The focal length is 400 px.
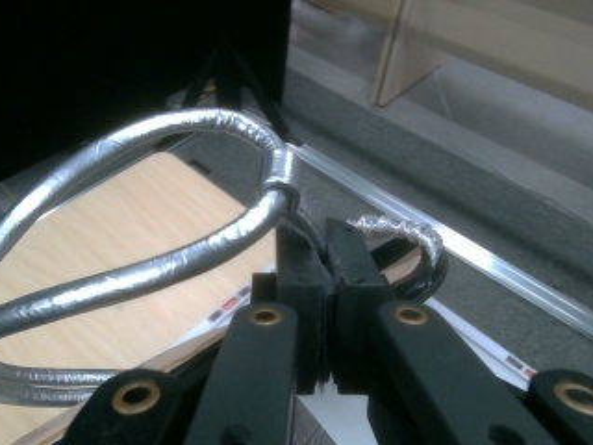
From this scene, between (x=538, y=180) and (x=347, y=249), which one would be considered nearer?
(x=347, y=249)

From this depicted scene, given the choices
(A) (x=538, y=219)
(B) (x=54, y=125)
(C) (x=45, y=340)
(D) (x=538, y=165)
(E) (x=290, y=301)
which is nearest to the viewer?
(E) (x=290, y=301)

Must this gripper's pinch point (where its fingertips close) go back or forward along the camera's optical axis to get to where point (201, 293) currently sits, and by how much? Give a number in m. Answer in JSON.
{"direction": "forward", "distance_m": 0.352}

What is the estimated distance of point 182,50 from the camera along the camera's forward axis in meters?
1.323

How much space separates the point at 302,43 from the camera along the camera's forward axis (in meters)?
1.979

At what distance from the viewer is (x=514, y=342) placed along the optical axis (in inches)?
43.64

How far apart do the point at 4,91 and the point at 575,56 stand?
1.587 metres

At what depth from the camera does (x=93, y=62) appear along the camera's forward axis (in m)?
1.127

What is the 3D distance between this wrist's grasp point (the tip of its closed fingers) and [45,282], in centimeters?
45.9

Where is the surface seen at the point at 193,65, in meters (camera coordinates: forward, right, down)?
(1.396, -0.363, -0.551)

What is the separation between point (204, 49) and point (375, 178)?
749 millimetres

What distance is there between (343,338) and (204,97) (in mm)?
1649

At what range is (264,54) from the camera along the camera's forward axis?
139.5 centimetres

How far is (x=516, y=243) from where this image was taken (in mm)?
1306

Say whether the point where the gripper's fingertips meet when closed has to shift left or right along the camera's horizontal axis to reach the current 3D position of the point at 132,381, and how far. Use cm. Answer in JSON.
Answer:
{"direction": "left", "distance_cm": 2.7}

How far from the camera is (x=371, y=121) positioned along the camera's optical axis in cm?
163.3

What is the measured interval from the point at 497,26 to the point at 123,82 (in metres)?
1.187

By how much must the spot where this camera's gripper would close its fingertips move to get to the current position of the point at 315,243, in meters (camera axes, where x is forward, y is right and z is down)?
(-0.016, 0.002, -0.001)

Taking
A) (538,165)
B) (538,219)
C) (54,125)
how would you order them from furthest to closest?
(538,165) → (538,219) → (54,125)

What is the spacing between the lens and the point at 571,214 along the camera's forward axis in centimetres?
140.2

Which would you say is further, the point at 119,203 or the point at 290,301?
the point at 119,203

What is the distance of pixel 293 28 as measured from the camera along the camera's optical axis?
2.060 metres

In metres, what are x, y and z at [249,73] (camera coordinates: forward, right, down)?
(1.419, -0.169, -0.529)

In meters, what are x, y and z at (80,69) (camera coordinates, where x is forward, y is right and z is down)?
(1.116, -0.618, -0.438)

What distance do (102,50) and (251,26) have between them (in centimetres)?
48.4

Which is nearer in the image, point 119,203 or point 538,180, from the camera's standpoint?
point 119,203

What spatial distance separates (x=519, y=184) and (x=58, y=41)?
5.010ft
